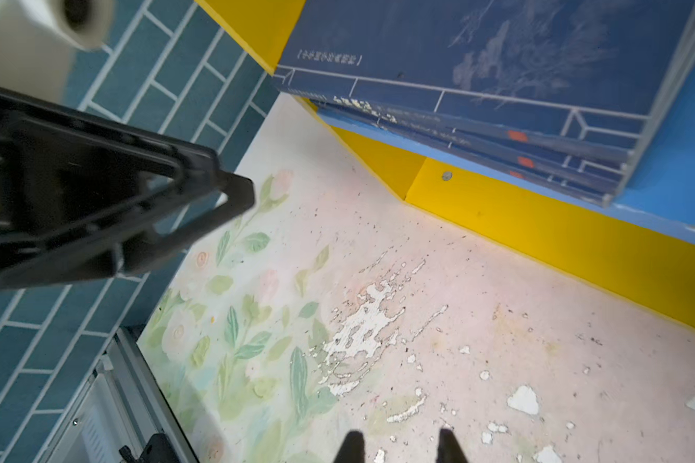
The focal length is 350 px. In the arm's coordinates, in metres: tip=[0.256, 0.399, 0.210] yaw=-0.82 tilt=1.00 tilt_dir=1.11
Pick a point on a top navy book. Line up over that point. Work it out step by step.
Top navy book: pixel (511, 9)
Where the gripper would land: (523, 432)
Error right in the picture ≈ 0.052 m, ignoring height (the point only appears left of the landing spot because of the viewpoint)
Error up in the picture ≈ 0.136 m
Picture right, in the arm's axes = (cos(yaw), sin(yaw)) = (cos(-0.82), sin(-0.82)) = (0.682, -0.731)
Picture up, in the arm's axes = (-sin(yaw), cos(yaw)) = (0.731, 0.682)
Move = error right × picture right + error up × picture up = 0.052 × (0.682, -0.731) + 0.136 × (0.731, 0.682) = (0.135, 0.055) m
Goal = tip + move = (0.256, 0.399) + (0.135, 0.055) = (0.391, 0.454) m
Length of the move = √(0.135² + 0.055²) = 0.146 m
Lined up to begin with (within 0.02 m)? 0.146 ≥ 0.02, so no
